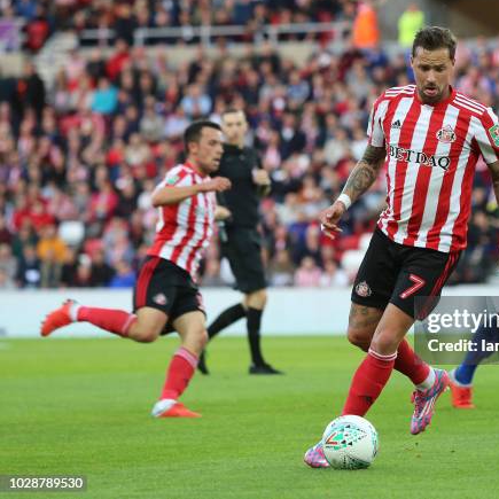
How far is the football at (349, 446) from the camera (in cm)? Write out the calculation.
Edges: (319, 442), (379, 442)
Physical span ≈ 31.2 cm
Apparent span = 379 - 319 = 60 px
Focal length ≈ 2910 px
Depth = focal length * physical span / apparent span = 2910 * 31.2 / 60 = 1513.2 cm
